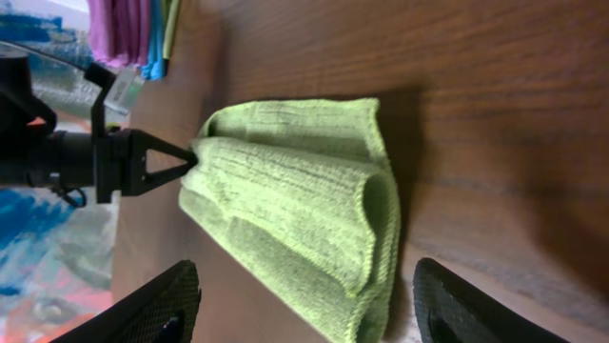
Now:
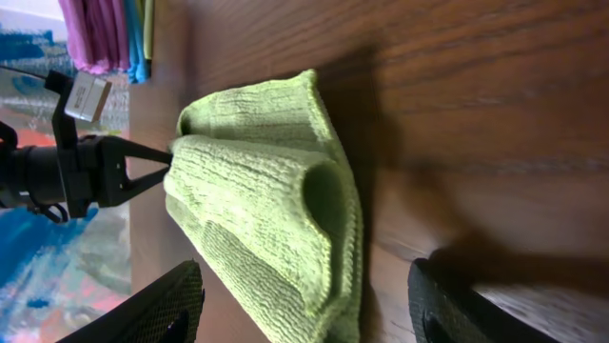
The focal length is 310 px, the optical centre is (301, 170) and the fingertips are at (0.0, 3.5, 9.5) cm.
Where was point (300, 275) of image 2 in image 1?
[338, 266]
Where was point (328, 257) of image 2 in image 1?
[372, 249]
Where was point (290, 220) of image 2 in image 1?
[343, 217]
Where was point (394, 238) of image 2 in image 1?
[427, 239]
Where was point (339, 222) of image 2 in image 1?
[381, 222]
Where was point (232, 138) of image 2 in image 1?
[271, 144]
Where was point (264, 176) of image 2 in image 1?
[324, 180]
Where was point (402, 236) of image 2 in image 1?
[435, 237]
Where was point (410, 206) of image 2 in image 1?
[445, 214]
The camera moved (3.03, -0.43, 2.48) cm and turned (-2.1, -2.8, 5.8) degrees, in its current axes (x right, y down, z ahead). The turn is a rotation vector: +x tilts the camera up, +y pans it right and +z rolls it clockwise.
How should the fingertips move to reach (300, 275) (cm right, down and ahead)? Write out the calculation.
Same point in image 1: (338, 266)
Lens distortion: small
With the camera's turn undone = (338, 266) rotated by (2.1, 2.8, -5.8) degrees = (362, 249)
Disparity in x = 362 - 300 = 62 px
Pixels from centre = 362 - 301 = 61 px
Depth = (focal length * move right - pixels from centre * move ahead) / disparity = (310 * 3.03 - 61 * 2.48) / 62 = (939.3 - 151.28) / 62 = 788.02 / 62 = 12.7 cm
Right of the camera = (x - centre x) * depth / focal length = (300 - 301) * 12.7 / 310 = 0.0 cm
Down from the camera = (y - centre y) * depth / focal length = (275 - 170) * 12.7 / 310 = 4.3 cm
Offset = (right, down, depth) - fingertips = (0.0, 4.3, 12.7) - (0.0, 3.5, 9.5) = (0.0, 0.8, 3.2) cm
Between the fingers? no
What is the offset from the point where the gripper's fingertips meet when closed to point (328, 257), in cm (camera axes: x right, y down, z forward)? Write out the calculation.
Same point in image 1: (372, 249)
Lens distortion: small
With the camera's turn undone = (372, 249) rotated by (2.1, 2.8, -5.8) degrees = (395, 230)
Disparity in x = 395 - 328 = 67 px
Pixels from centre = 395 - 301 = 94 px
Depth = (focal length * move right - pixels from centre * move ahead) / disparity = (310 * 3.03 - 94 * 2.48) / 67 = (939.3 - 233.12) / 67 = 706.18 / 67 = 10.5 cm
Right of the camera = (x - centre x) * depth / focal length = (328 - 301) * 10.5 / 310 = 0.9 cm
Down from the camera = (y - centre y) * depth / focal length = (257 - 170) * 10.5 / 310 = 2.9 cm
Offset = (right, down, depth) - fingertips = (0.9, 2.9, 10.5) - (0.0, 3.5, 9.5) = (0.9, -0.6, 1.0) cm
Between the fingers? maybe
